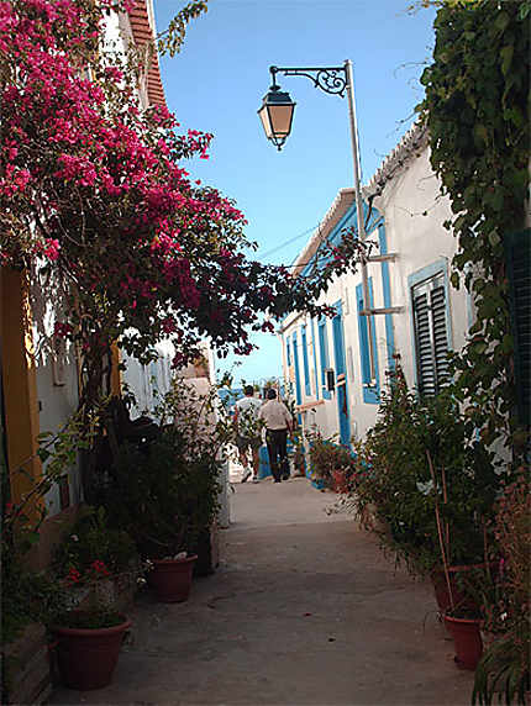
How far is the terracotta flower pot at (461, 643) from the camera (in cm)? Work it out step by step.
Endpoints: (457, 617), (471, 671)
True size ≈ 31.0 cm
Apparent size = √((471 - 457)² + (671 - 617)²) = 56 px
Focal length ≈ 850 px
Depth = focal length · true size / apparent size = 850 · 31.0 / 56 = 470.5 cm
